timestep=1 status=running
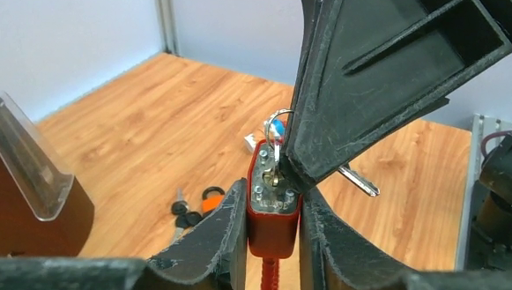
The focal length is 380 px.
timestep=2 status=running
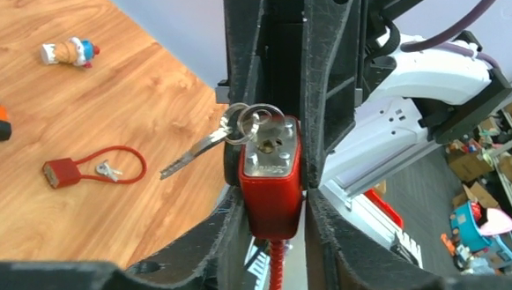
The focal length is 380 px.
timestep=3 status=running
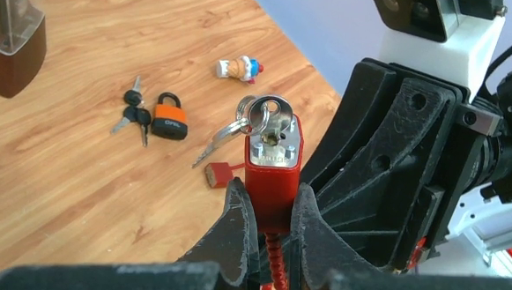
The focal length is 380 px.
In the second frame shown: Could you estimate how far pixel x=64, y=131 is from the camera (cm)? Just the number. 52.7
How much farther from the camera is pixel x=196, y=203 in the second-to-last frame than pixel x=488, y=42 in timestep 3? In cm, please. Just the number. 43.1
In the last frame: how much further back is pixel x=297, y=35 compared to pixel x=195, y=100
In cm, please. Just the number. 27.7
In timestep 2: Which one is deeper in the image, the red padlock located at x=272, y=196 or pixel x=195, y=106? pixel x=195, y=106
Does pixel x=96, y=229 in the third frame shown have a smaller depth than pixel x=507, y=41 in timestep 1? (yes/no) no
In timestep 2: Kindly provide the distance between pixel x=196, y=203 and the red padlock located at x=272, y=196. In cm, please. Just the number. 49.9
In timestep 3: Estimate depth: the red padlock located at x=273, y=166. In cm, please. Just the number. 11.7
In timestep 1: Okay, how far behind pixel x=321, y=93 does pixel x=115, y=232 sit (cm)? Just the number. 38.6
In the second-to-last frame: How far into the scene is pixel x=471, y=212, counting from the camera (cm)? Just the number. 351.8
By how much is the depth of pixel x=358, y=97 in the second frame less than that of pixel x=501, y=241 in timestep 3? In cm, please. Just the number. 58.3
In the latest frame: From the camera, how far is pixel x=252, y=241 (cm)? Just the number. 9.1
